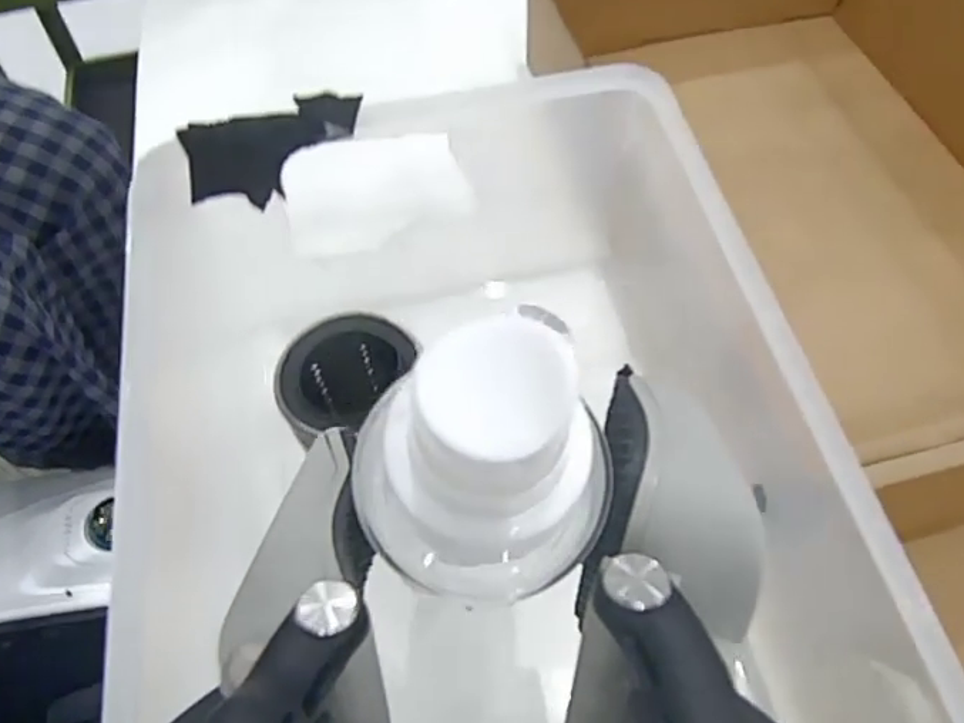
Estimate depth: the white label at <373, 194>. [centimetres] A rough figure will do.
27 centimetres

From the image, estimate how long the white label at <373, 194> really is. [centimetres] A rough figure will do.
7 centimetres

